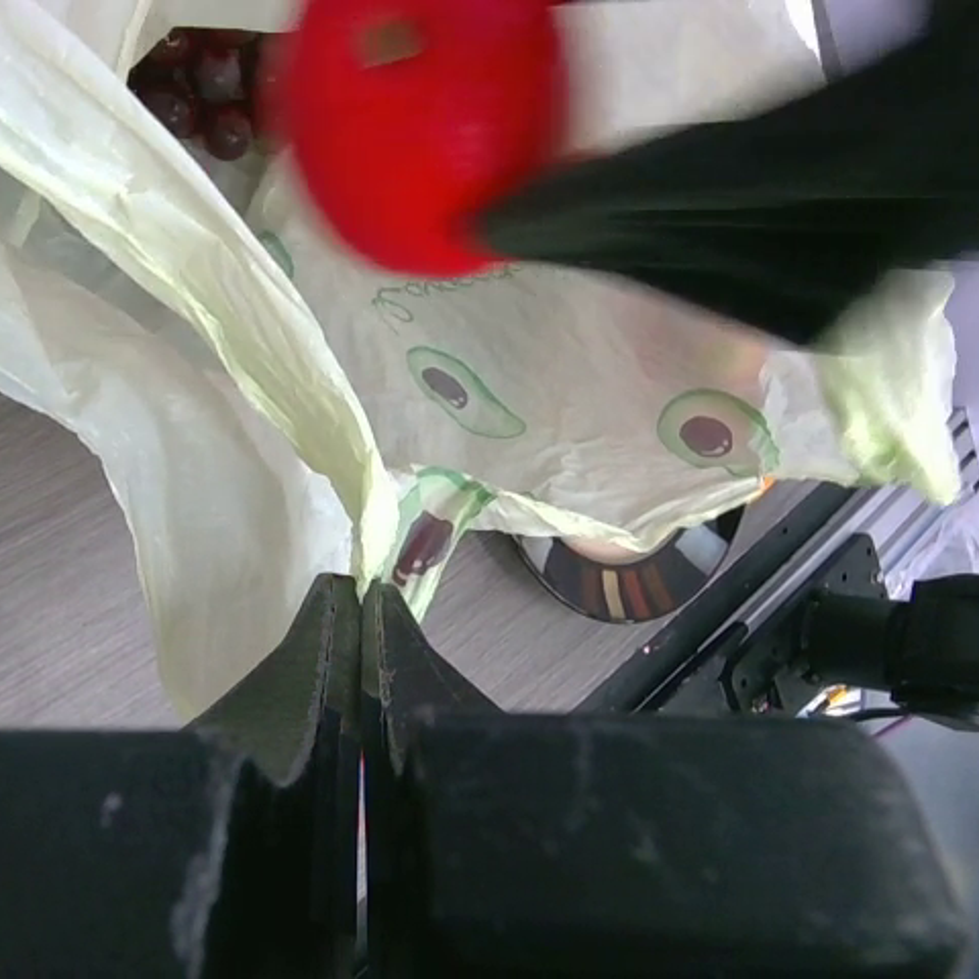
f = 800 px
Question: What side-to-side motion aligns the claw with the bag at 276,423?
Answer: 1.4 cm left

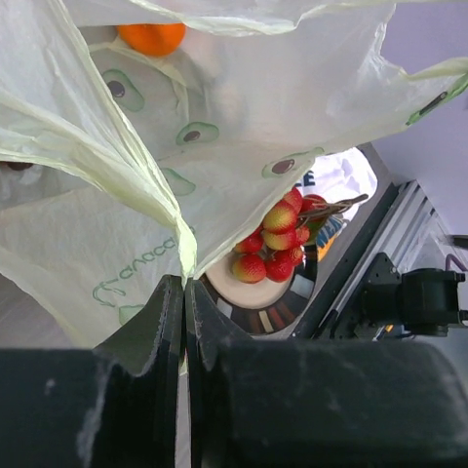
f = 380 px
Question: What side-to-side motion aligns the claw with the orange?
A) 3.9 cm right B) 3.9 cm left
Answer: B)

